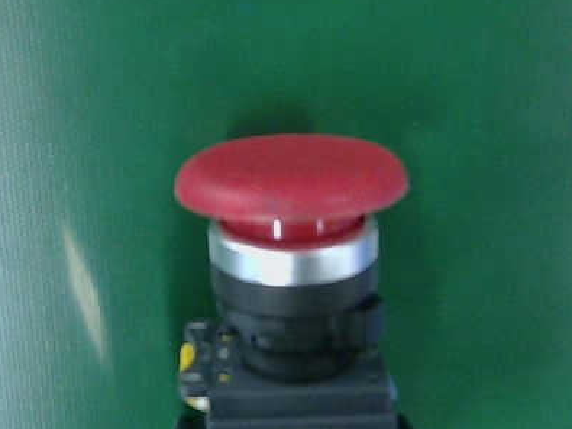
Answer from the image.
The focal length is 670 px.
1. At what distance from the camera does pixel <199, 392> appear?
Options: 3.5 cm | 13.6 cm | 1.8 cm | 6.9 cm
13.6 cm
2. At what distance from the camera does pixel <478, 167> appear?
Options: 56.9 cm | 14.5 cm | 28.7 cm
14.5 cm
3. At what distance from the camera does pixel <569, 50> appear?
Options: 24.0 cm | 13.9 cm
13.9 cm
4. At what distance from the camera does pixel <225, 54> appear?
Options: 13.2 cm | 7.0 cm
13.2 cm
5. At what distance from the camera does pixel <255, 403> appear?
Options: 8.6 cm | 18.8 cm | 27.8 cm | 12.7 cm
12.7 cm
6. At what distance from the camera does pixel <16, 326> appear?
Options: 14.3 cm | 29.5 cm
14.3 cm
